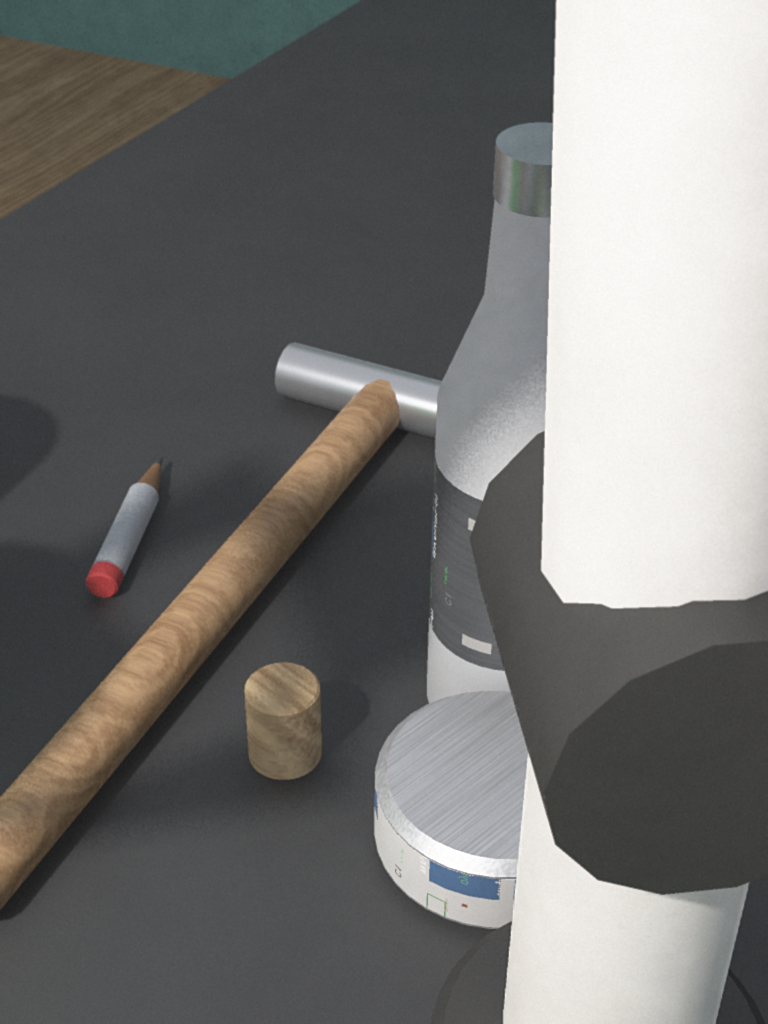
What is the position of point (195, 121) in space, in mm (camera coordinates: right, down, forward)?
(-125, -260, 1028)

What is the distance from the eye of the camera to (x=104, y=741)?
556mm

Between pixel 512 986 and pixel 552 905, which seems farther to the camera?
pixel 512 986

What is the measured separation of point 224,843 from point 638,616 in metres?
0.280

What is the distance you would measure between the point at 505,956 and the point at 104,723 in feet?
0.574

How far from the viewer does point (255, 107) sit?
41.21 inches

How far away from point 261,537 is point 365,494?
0.079 metres

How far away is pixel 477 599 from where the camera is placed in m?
0.544

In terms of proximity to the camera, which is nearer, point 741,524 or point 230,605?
point 741,524

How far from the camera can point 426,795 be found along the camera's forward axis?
0.520m

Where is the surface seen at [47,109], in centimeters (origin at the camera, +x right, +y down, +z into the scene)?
(-72.5, -86.7, 332.9)

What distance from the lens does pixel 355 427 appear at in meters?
0.707

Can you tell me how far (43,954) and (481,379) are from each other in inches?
9.35

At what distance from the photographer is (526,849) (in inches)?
15.19

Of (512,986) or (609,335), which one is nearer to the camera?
(609,335)

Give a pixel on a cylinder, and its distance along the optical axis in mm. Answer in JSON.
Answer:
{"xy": [283, 720], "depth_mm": 551}

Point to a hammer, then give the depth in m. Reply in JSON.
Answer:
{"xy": [211, 596], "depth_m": 0.615}

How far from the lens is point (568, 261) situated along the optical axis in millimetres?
278

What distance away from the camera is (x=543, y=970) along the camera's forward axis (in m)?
0.397
